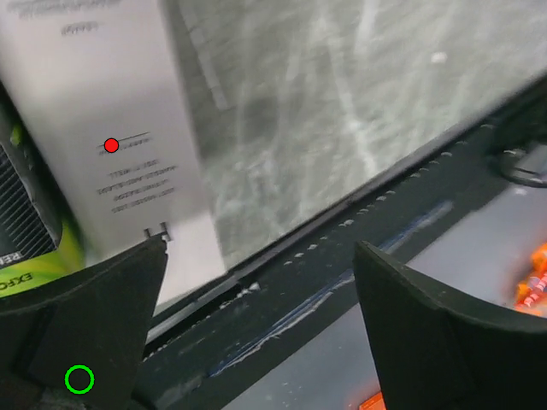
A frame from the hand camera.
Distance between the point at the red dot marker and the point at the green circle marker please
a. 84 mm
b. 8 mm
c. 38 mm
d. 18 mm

a

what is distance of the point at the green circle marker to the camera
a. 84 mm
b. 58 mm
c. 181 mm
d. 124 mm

a

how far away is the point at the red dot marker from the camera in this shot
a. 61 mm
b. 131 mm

b

